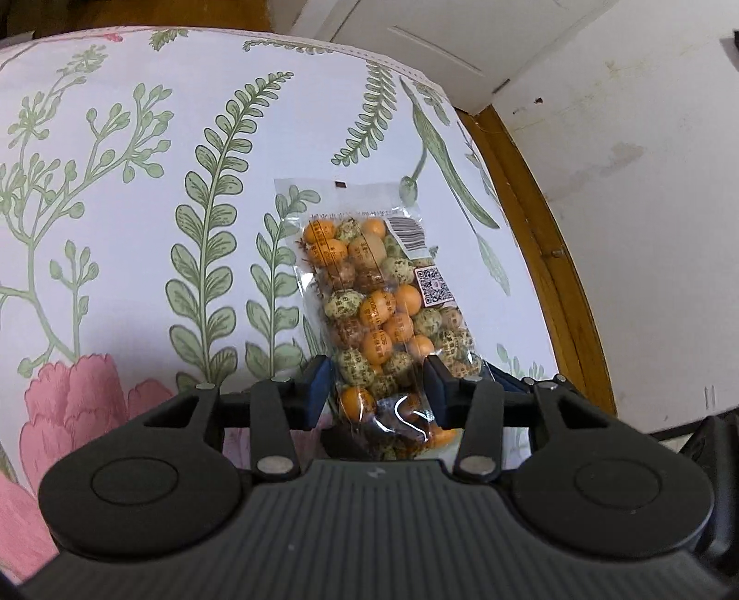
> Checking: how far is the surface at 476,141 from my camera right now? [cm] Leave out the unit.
139.2
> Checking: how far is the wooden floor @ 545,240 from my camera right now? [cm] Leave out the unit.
132.6
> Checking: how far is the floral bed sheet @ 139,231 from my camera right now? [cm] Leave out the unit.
13.9
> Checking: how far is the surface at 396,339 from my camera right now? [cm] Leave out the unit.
16.0
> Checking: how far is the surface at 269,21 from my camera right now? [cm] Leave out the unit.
93.6
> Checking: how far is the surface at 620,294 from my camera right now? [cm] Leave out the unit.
108.9
